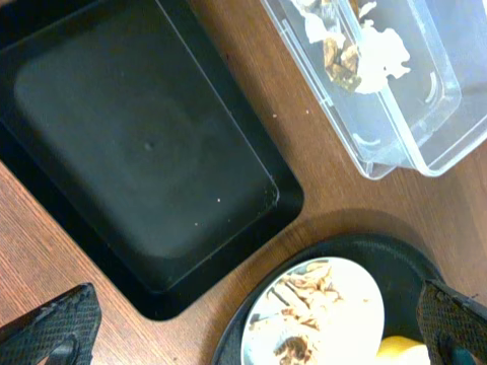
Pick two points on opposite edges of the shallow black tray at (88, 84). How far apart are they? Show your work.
True size ~ 19.7 cm
Opposite edges: (38, 199), (209, 42)
Apparent size = sqrt((209 - 38)**2 + (199 - 42)**2) = 232 px
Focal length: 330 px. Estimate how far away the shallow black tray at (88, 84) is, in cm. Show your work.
Depth = focal length * true size / apparent size = 330 * 19.7 / 232 = 28.0 cm
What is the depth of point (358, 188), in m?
0.40
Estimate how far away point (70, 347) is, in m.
0.08
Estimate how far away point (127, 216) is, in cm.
30.6
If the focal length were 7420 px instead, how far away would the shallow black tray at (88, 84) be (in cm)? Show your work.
Depth = focal length * true size / apparent size = 7420 * 19.7 / 232 = 630.1 cm
